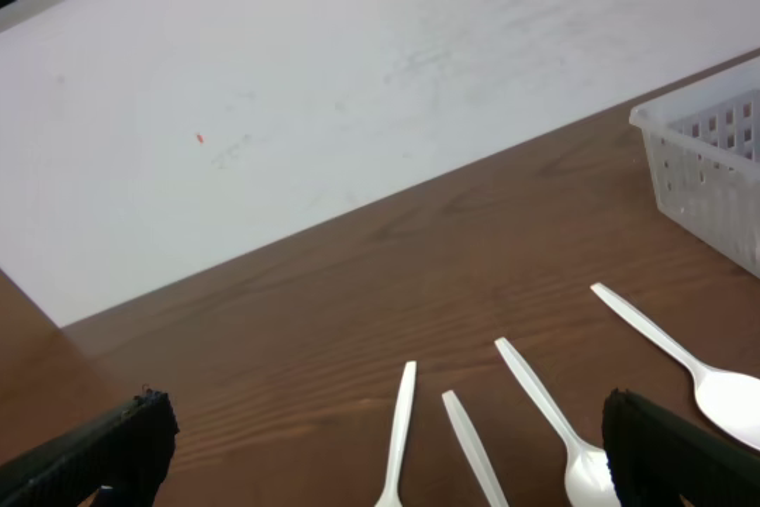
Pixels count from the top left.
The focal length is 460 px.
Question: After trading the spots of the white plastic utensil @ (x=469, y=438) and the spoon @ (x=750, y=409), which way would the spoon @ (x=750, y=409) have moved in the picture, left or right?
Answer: Left.

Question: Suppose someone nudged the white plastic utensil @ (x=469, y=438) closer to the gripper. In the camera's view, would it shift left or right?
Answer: Left.

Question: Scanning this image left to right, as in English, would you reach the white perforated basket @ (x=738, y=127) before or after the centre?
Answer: After.

